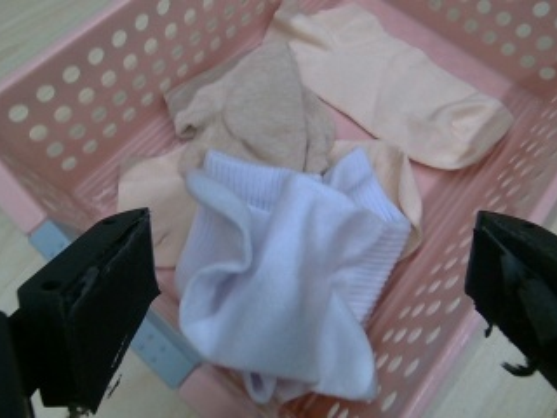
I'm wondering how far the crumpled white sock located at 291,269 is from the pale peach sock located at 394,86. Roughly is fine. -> 18 cm
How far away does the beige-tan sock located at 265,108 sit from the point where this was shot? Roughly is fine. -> 23 cm
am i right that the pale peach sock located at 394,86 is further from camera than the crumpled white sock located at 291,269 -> yes
